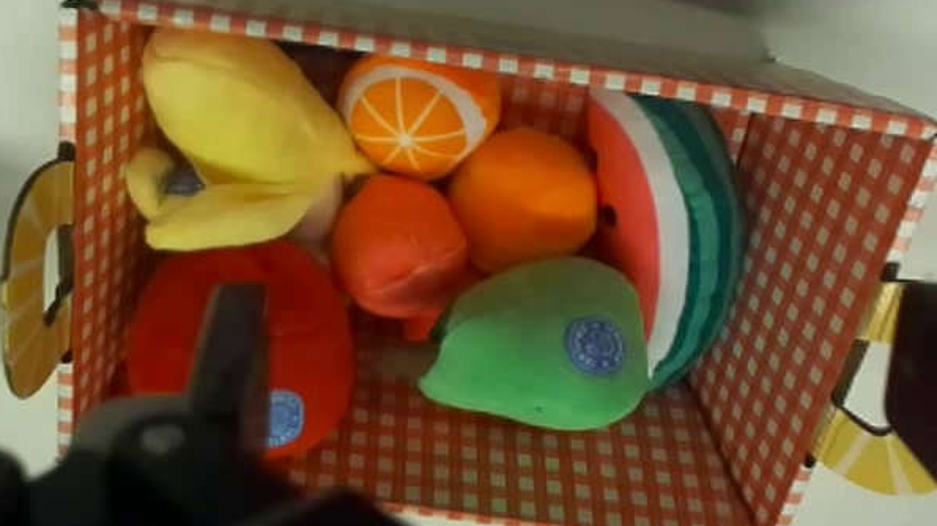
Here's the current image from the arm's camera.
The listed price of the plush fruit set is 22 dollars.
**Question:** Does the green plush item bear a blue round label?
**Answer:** Yes, the green plush item bears a blue round label.

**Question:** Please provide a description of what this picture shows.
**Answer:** The picture shows a red and white checked box holding several plush fruits, including a banana, a watermelon slice and a cut orange, with dark gripper parts visible at the edges.

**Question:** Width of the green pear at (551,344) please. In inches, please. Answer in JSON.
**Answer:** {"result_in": 2.8}

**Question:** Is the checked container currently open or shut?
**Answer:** The checked container is open.

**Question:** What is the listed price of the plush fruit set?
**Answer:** The listed price of the plush fruit set is 22 dollars.

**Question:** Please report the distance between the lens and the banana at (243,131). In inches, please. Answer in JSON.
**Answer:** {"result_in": 14.9}

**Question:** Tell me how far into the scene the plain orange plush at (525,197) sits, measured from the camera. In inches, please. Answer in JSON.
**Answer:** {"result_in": 16.2}

